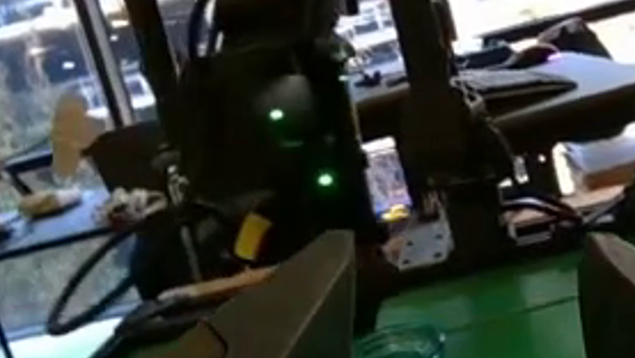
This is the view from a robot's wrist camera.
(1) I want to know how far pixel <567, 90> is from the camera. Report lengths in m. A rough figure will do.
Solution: about 1.12 m
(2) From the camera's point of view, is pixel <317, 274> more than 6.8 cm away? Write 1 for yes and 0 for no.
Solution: 1
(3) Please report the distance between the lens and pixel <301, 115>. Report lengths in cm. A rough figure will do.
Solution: about 42 cm
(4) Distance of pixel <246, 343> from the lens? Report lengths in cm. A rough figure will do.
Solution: about 7 cm
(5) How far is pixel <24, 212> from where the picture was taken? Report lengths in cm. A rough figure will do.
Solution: about 250 cm
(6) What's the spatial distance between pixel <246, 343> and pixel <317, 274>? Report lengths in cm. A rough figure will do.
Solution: about 2 cm
